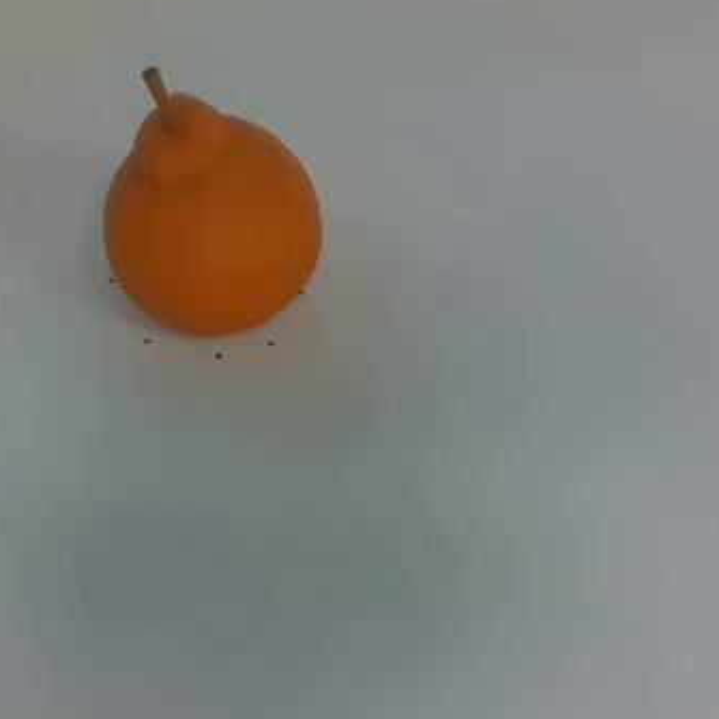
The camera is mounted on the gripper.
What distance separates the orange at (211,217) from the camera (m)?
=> 0.399 meters.
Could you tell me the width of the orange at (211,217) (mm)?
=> 70 millimeters.
